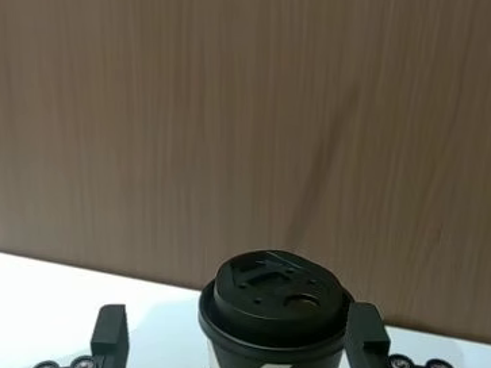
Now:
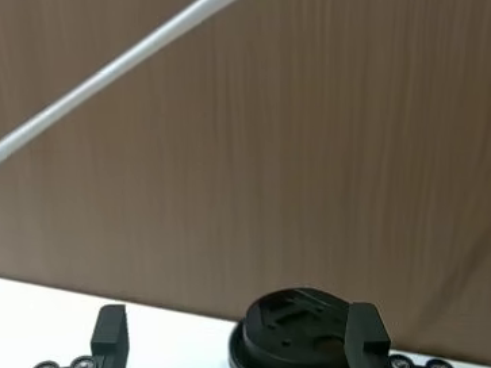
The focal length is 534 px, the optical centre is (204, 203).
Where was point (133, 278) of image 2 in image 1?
[96, 243]
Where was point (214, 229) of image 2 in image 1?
[181, 195]
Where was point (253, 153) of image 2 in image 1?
[225, 117]
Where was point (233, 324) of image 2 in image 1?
[197, 292]
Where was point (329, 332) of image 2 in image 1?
[301, 292]
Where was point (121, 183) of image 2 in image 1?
[86, 145]
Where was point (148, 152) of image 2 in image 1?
[116, 113]
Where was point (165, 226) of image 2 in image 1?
[131, 191]
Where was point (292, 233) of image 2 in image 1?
[261, 200]
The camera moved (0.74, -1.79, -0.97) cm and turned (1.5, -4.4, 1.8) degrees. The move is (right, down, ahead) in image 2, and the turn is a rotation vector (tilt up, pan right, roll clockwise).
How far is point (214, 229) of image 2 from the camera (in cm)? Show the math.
In image 1: (181, 195)
Lens distortion: small
With the camera's turn undone = (181, 195) rotated by (-1.5, 4.4, -1.8) degrees = (222, 209)
Disparity in y = 209 − 229 = -20 px
Pixels from centre = 209 − 203 = 6 px
Depth = (focal length × move down − pixels from centre × move ahead) ÷ disparity = (534 × (-1.79) − 6 × (-0.97)) ÷ (-20) = (-955.86 − (-5.82)) ÷ (-20) = -950.04 ÷ (-20) = 47.5 cm
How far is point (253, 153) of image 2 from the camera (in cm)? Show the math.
In image 1: (225, 117)
Lens distortion: small
With the camera's turn undone = (225, 117) rotated by (-1.5, 4.4, -1.8) degrees = (264, 130)
Disparity in y = 130 − 153 = -23 px
Pixels from centre = 130 − 203 = -73 px
Depth = (focal length × move down − pixels from centre × move ahead) ÷ disparity = (534 × (-1.79) − (-73) × (-0.97)) ÷ (-23) = (-955.86 − 70.81) ÷ (-23) = -1026.67 ÷ (-23) = 44.6 cm
